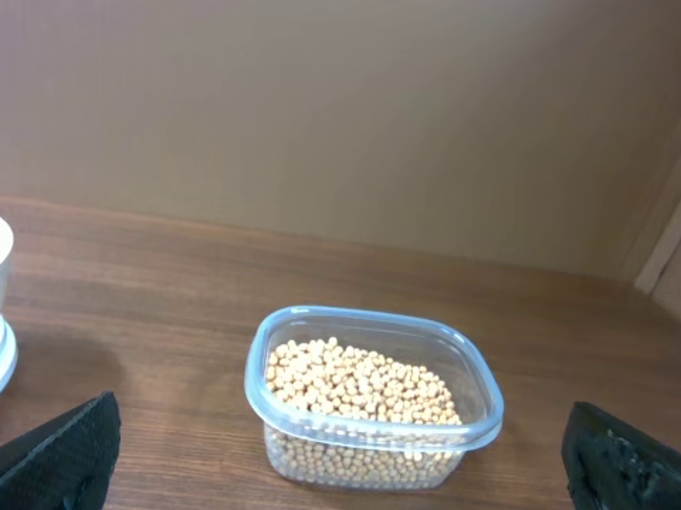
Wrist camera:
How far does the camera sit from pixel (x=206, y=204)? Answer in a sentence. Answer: Pixel (x=206, y=204) has a depth from the camera of 611 mm.
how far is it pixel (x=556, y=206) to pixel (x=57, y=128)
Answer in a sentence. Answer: The estimated distance from pixel (x=57, y=128) to pixel (x=556, y=206) is 660 mm.
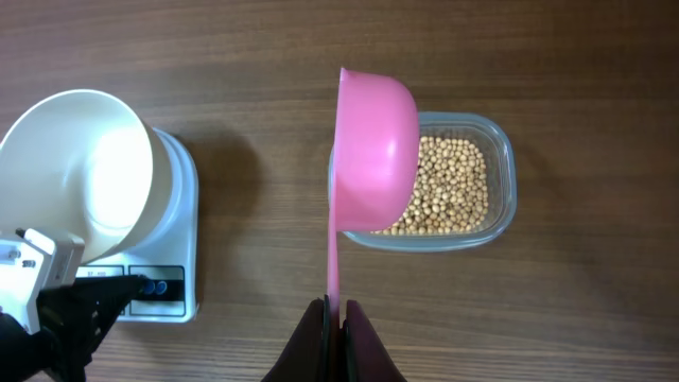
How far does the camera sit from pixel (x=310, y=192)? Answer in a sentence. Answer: Pixel (x=310, y=192) has a depth from the camera of 387 mm.
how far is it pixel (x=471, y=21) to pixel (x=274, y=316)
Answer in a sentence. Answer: The estimated distance from pixel (x=274, y=316) to pixel (x=471, y=21) is 400 mm.
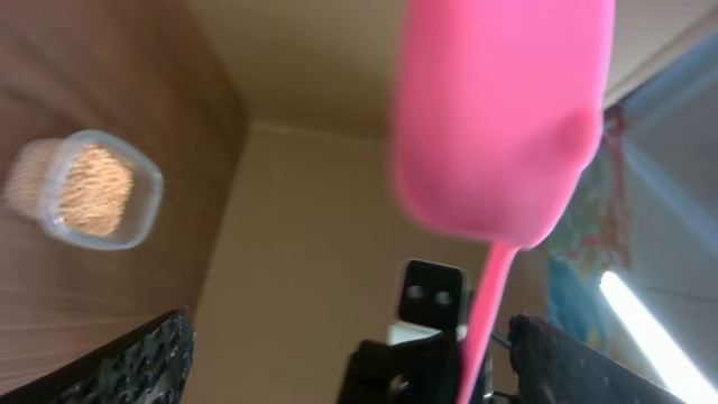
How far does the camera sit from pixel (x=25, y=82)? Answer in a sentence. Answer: Pixel (x=25, y=82) has a depth from the camera of 362 mm.
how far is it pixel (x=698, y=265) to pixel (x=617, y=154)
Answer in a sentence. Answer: The estimated distance from pixel (x=617, y=154) to pixel (x=698, y=265) is 882 mm.
